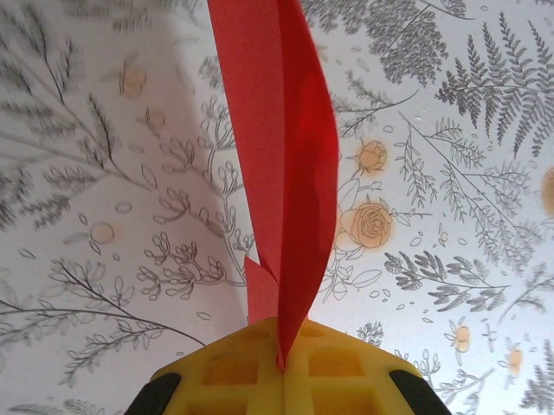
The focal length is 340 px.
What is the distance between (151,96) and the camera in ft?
0.494

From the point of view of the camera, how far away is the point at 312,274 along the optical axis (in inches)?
2.93

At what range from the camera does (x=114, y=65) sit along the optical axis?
0.145 m

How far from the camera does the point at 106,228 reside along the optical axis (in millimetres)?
144

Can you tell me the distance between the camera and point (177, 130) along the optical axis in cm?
15.5

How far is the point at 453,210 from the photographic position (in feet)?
0.718

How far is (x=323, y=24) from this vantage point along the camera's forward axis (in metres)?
0.183

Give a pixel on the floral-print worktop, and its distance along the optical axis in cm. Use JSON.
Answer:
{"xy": [450, 173], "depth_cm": 21.8}

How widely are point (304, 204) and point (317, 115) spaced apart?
0.019 metres

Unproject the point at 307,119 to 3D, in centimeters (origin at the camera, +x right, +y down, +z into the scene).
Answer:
(0.6, -1.8, 7.0)

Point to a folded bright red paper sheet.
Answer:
(279,130)

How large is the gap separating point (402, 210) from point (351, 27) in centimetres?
11.0

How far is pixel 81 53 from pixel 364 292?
182 mm

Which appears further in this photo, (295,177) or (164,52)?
(164,52)

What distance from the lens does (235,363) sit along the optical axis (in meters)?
0.071

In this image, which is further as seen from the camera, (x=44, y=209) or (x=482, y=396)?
(x=482, y=396)

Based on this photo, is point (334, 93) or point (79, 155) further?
point (334, 93)

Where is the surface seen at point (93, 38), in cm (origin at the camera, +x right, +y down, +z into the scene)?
(-7.9, -7.2, 14.2)
